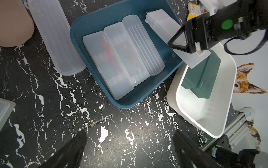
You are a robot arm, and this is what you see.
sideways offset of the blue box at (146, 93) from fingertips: right by 4 cm
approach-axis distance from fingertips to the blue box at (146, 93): 15 cm
